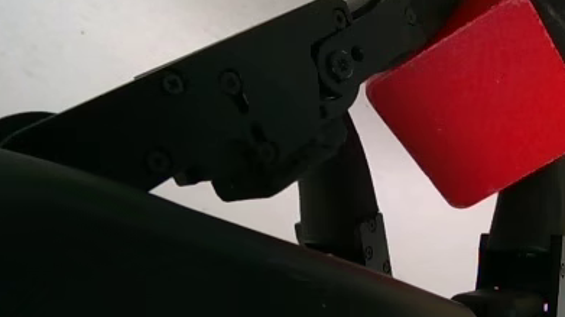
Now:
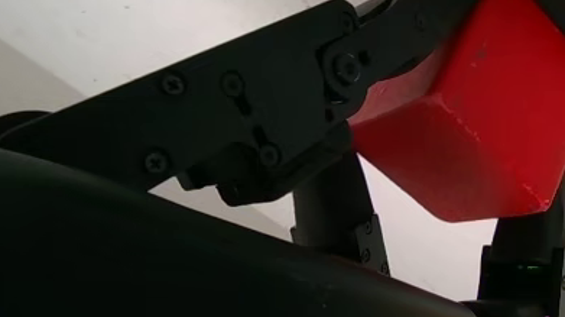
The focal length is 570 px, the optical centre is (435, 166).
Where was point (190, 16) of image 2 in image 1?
[150, 29]
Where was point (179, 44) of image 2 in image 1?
[139, 63]
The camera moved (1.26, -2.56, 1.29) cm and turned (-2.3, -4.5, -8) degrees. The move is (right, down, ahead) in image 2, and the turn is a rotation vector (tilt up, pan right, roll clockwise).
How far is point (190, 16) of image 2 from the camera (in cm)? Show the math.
In image 1: (150, 29)
Lens distortion: small
Corrected for the turn = (150, 29) rotated by (2.3, 4.5, 8) degrees = (223, -25)
Shift in y = -25 - 16 = -41 px
Pixels from centre = -25 - 166 = -191 px
Depth = (focal length * move down - pixels from centre * move ahead) / shift = (570 * (-2.56) - (-191) * 1.29) / (-41) = (-1459.2 - (-246.39)) / (-41) = -1212.81 / (-41) = 29.6 cm
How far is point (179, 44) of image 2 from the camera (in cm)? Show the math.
In image 1: (139, 63)
Lens distortion: small
Corrected for the turn = (139, 63) rotated by (2.3, 4.5, 8) degrees = (209, 7)
Shift in y = 7 - 44 = -37 px
Pixels from centre = 7 - 166 = -159 px
Depth = (focal length * move down - pixels from centre * move ahead) / shift = (570 * (-2.56) - (-159) * 1.29) / (-37) = (-1459.2 - (-205.11)) / (-37) = -1254.09 / (-37) = 33.9 cm
